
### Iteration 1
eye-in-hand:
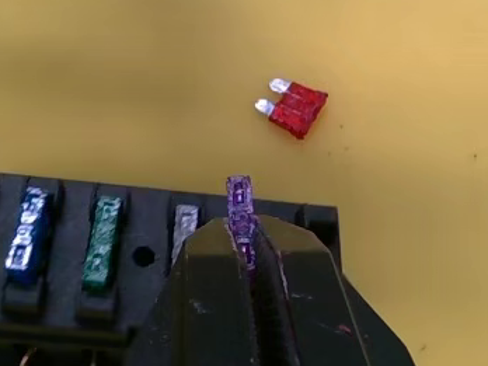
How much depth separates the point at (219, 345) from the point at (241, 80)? 10.5 cm more distance.
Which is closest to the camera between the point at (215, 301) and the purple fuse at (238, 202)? Closer: the point at (215, 301)

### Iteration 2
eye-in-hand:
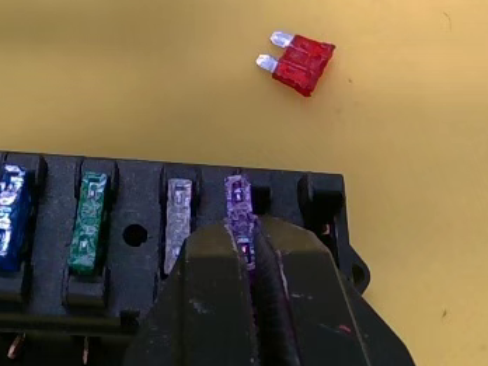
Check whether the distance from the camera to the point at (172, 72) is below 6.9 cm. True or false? false
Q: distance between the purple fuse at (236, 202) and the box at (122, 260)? The distance is about 2.7 cm.
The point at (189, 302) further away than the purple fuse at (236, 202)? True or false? false

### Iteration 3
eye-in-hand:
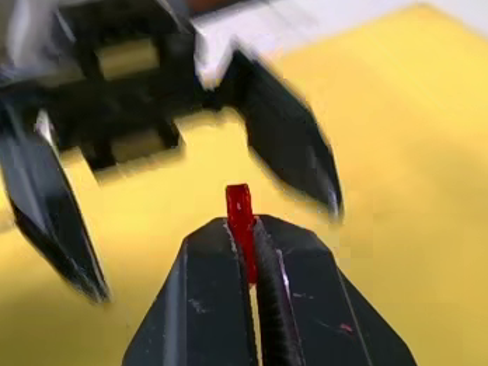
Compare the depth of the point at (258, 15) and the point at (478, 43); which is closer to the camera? Pretty sure it's the point at (478, 43).
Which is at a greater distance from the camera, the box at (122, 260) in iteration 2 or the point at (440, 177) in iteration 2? The point at (440, 177) in iteration 2, I'd say.
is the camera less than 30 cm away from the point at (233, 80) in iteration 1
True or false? true

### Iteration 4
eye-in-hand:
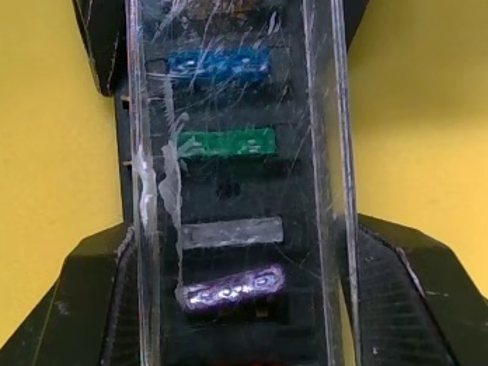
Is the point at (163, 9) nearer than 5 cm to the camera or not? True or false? false
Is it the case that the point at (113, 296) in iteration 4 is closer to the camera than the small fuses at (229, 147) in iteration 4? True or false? true
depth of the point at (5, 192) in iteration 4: The depth is 12.0 cm.
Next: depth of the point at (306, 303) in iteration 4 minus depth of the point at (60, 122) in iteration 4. -2.5 cm.
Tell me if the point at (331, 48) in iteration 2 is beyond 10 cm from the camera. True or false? true
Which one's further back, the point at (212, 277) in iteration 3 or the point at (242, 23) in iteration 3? The more distant is the point at (242, 23) in iteration 3.
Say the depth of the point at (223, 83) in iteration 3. 19.4 cm or so.
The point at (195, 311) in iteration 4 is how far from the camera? The camera is 9.6 cm from the point at (195, 311) in iteration 4.
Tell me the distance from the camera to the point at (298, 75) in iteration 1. About 17.3 cm from the camera.
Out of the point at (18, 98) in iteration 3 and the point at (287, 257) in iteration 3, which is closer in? the point at (287, 257) in iteration 3
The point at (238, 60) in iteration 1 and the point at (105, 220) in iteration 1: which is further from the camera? I'd go with the point at (238, 60) in iteration 1.
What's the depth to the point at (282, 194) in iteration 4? Somewhere near 9.9 cm.
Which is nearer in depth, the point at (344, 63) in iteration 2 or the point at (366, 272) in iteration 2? The point at (366, 272) in iteration 2 is closer.
